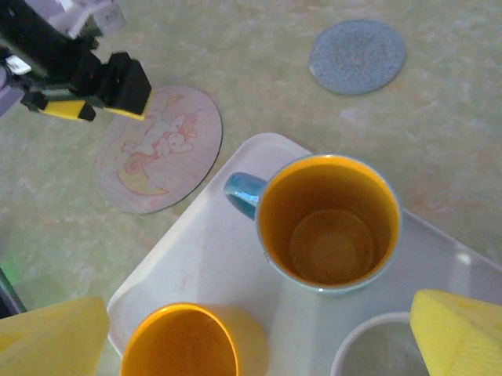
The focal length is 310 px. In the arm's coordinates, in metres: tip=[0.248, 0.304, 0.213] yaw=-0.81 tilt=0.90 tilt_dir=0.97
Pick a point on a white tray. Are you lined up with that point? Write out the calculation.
White tray: pixel (208, 260)
Spot straight below the gripper: (318, 320)
Offset right in the image ≈ -0.103 m
Offset up in the image ≈ 0.060 m
Image right, in the arm's axes = (cos(yaw), sin(yaw)) = (cos(-0.81), sin(-0.81)) = (0.689, -0.724)
Image up, in the arm's axes = (-sin(yaw), cos(yaw)) = (0.724, 0.689)
Move = offset right × image right + offset up × image up = -0.103 × (0.689, -0.724) + 0.060 × (0.724, 0.689) = (-0.028, 0.116) m
Target = tip + move = (0.248, 0.304) + (-0.028, 0.116) = (0.220, 0.420) m
Length of the move = √((-0.028)² + 0.116²) = 0.119 m
Lined up (within 0.02 m)? 0.119 ≥ 0.02, so no
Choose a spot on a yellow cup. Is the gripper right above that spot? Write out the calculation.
Yellow cup: pixel (185, 338)
Spot straight below the gripper: (318, 320)
Offset right in the image ≈ -0.113 m
Offset up in the image ≈ -0.011 m
Image right, in the arm's axes = (cos(yaw), sin(yaw)) = (cos(-0.81), sin(-0.81)) = (0.689, -0.724)
Image up, in the arm's axes = (-sin(yaw), cos(yaw)) = (0.724, 0.689)
Move = offset right × image right + offset up × image up = -0.113 × (0.689, -0.724) + (-0.011) × (0.724, 0.689) = (-0.086, 0.074) m
Target = tip + move = (0.248, 0.304) + (-0.086, 0.074) = (0.162, 0.378) m
Length of the move = √((-0.086)² + 0.074²) = 0.113 m
Lined up (within 0.02 m)? 0.113 ≥ 0.02, so no
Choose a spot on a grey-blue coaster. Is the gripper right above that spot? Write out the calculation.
Grey-blue coaster: pixel (358, 55)
Spot straight below the gripper: (318, 320)
Offset right in the image ≈ 0.077 m
Offset up in the image ≈ 0.279 m
Image right, in the arm's axes = (cos(yaw), sin(yaw)) = (cos(-0.81), sin(-0.81)) = (0.689, -0.724)
Image up, in the arm's axes = (-sin(yaw), cos(yaw)) = (0.724, 0.689)
Move = offset right × image right + offset up × image up = 0.077 × (0.689, -0.724) + 0.279 × (0.724, 0.689) = (0.255, 0.136) m
Target = tip + move = (0.248, 0.304) + (0.255, 0.136) = (0.503, 0.440) m
Length of the move = √(0.255² + 0.136²) = 0.289 m
Lined up (within 0.02 m)? 0.289 ≥ 0.02, so no
